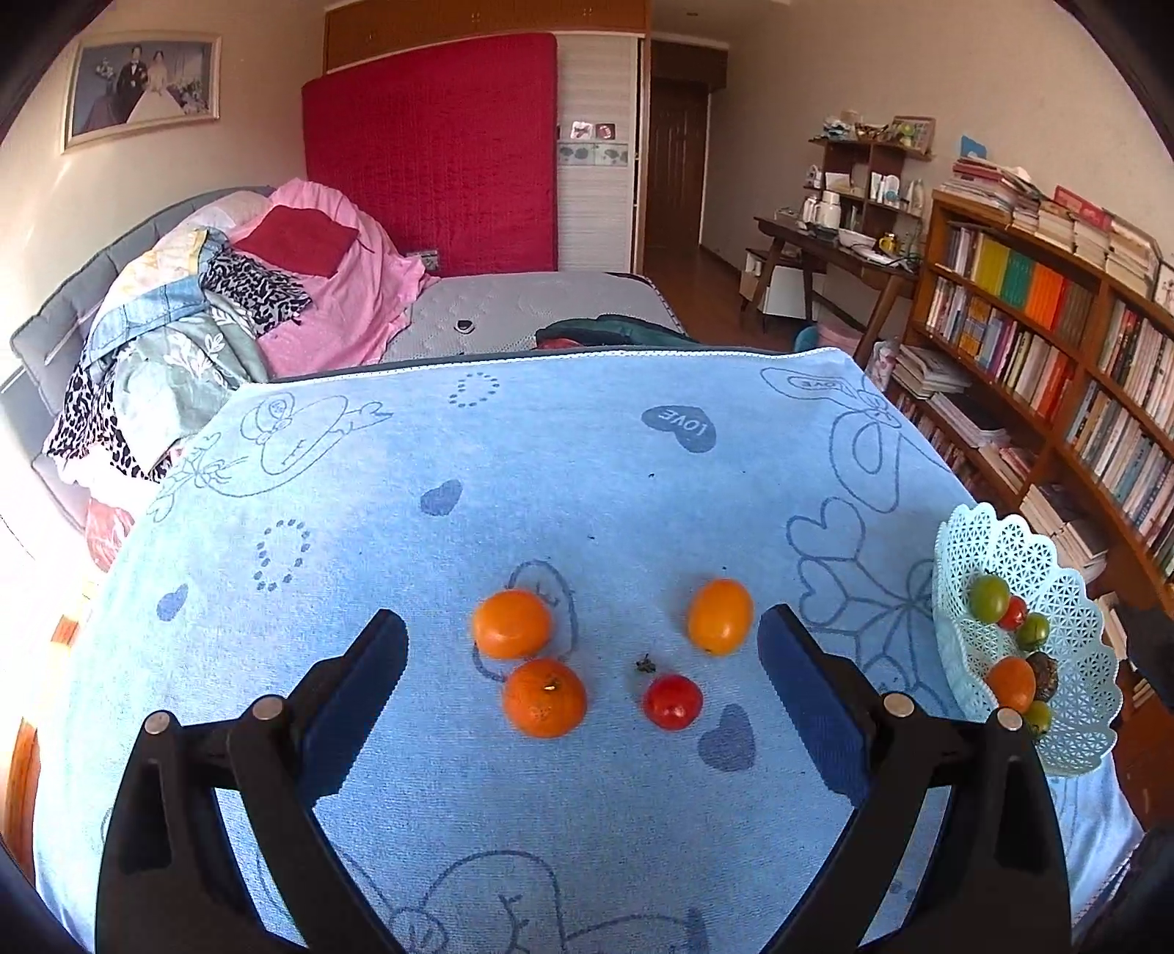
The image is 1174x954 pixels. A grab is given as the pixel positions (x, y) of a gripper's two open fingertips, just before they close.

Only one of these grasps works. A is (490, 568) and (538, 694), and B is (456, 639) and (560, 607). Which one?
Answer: B

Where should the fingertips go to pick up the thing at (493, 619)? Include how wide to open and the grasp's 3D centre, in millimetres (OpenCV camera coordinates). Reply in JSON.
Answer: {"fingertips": [[462, 646], [564, 622]], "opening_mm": 57, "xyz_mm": [-37, 80, 231]}

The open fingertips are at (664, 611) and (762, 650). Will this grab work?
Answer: Yes

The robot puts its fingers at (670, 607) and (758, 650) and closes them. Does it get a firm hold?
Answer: Yes

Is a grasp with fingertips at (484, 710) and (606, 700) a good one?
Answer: Yes

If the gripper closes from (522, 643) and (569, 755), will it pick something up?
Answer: No

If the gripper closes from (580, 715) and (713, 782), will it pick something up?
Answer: No

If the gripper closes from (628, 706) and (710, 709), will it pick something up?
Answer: Yes

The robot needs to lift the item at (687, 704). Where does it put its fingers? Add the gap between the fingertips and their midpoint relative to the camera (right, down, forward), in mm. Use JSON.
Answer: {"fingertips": [[627, 685], [712, 731]], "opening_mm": 50, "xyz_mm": [43, 112, 203]}

